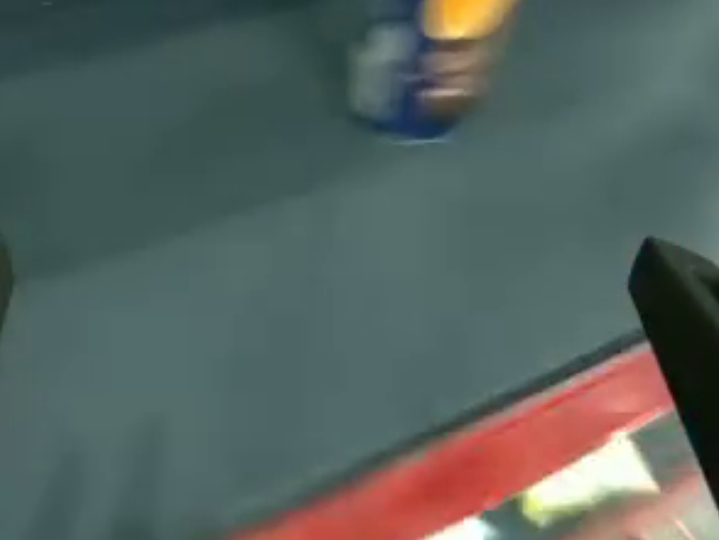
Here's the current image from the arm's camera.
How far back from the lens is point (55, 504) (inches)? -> 11.0 in
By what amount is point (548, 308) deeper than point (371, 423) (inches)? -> 2.0 in
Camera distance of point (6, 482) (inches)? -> 11.1 in
